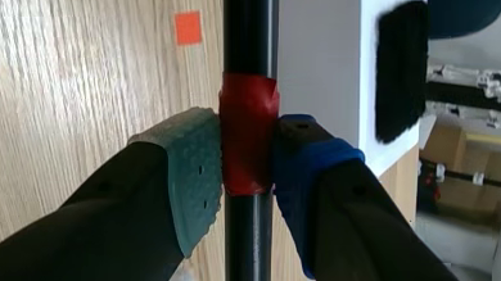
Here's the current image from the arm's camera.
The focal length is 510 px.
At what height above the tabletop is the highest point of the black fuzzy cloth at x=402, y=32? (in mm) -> around 87 millimeters
